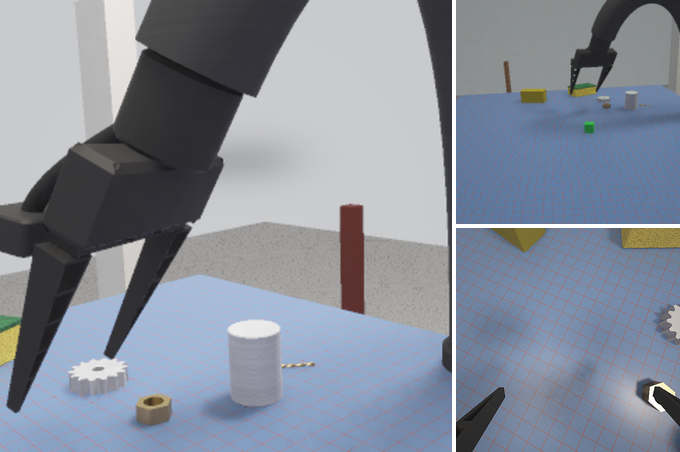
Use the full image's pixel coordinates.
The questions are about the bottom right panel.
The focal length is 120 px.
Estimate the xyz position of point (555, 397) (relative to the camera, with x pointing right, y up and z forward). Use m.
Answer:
(-0.015, -0.067, 0.146)

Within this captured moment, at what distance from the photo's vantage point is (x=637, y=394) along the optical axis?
0.469ft

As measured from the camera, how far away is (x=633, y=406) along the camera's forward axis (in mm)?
141

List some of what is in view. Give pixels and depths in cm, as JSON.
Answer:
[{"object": "nut", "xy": [649, 392], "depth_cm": 13.0}]

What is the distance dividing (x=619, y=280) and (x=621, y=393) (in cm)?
14.8

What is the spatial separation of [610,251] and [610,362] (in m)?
0.162

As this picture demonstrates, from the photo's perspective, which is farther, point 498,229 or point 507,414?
point 498,229

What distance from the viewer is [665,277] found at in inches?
6.78

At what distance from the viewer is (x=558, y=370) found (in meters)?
0.152

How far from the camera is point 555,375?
0.151 meters

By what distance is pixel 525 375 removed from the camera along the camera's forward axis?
0.152 metres

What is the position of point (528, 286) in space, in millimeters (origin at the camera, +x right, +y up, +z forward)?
(-56, 76, 177)

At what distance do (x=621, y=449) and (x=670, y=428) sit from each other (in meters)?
0.058

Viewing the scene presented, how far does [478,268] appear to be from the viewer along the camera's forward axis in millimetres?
187

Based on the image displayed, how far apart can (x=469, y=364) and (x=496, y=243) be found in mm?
187

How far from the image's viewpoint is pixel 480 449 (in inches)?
5.43

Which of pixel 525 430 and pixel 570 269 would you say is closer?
pixel 525 430
